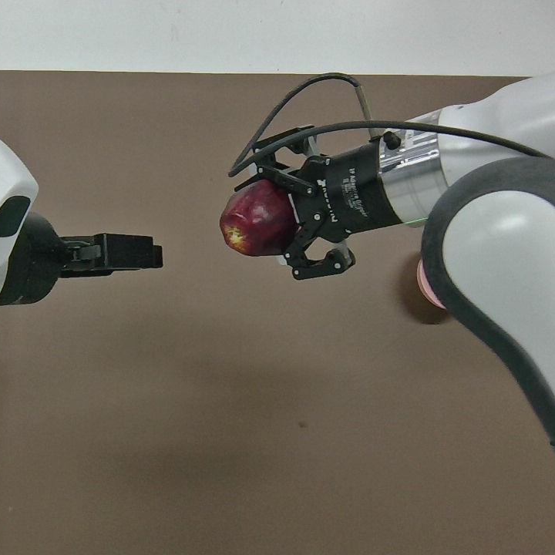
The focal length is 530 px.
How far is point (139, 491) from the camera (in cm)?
82.9
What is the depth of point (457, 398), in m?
0.856
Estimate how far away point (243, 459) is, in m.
0.846
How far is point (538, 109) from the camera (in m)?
0.349
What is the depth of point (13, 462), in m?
0.834
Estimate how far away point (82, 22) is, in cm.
94.3
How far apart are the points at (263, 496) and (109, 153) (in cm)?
62.0
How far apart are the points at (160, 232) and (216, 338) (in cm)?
20.2
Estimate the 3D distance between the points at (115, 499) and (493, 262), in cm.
71.6
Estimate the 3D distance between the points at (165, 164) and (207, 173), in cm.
7.4
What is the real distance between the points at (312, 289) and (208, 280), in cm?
17.5
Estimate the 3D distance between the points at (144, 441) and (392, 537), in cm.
41.7
